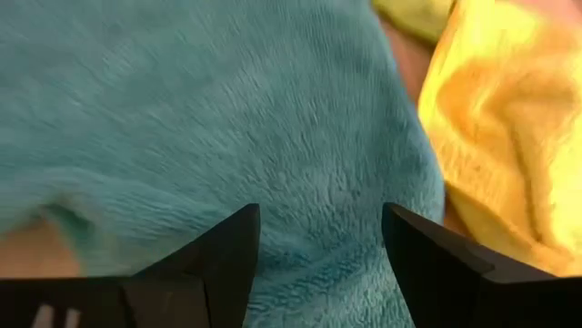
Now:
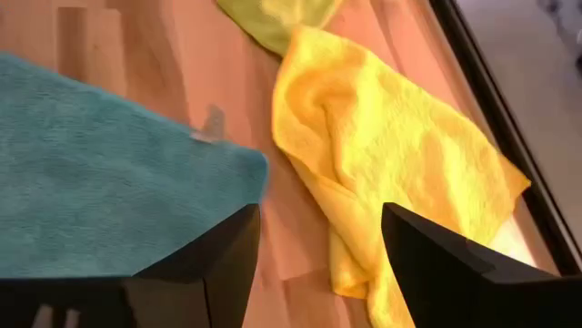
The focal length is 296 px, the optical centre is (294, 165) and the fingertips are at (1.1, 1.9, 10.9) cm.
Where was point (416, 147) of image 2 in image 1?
out of view
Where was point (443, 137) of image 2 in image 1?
out of view
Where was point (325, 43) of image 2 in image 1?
[504, 19]
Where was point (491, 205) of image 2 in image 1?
out of view
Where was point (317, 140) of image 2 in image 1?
[501, 173]
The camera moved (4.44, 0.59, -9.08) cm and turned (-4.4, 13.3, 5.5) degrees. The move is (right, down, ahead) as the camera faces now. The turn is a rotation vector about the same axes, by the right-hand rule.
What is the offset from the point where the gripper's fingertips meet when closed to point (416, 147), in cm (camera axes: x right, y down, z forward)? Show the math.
In image 1: out of view, so can't triangulate
Depth by eye ~ 28.4 cm
Right of the camera = (x - centre x) * depth / focal length = (416 - 294) * 28.4 / 296 = 11.7 cm
Down from the camera = (y - centre y) * depth / focal length = (147 - 165) * 28.4 / 296 = -1.7 cm
From the fingertips = (right, down, depth) - fingertips = (11.7, -1.7, 28.4) - (1.1, 1.9, 10.9) = (10.6, -3.6, 17.5) cm
Between the fingers? no
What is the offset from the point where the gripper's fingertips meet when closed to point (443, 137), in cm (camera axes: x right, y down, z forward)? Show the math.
In image 1: out of view, so can't triangulate
Depth by eye ~ 29.4 cm
Right of the camera = (x - centre x) * depth / focal length = (443 - 294) * 29.4 / 296 = 14.8 cm
Down from the camera = (y - centre y) * depth / focal length = (137 - 165) * 29.4 / 296 = -2.8 cm
From the fingertips = (right, down, depth) - fingertips = (14.8, -2.8, 29.4) - (1.1, 1.9, 10.9) = (13.7, -4.7, 18.5) cm
Between the fingers? no
